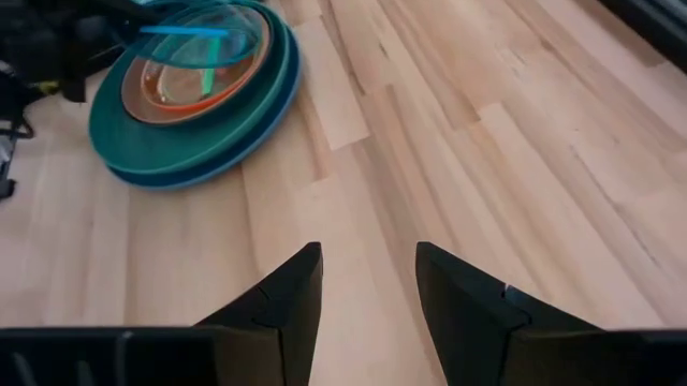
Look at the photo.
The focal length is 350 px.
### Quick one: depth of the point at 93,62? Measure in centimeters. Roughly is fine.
Maybe 51 cm.

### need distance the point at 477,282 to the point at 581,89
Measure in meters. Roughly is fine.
My estimate is 0.31 m.

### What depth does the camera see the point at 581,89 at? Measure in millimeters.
298 mm, roughly.

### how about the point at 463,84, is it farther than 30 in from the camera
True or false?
false

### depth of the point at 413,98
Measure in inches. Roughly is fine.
Around 13 in.

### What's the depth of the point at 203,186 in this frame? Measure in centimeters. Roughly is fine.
Maybe 36 cm.

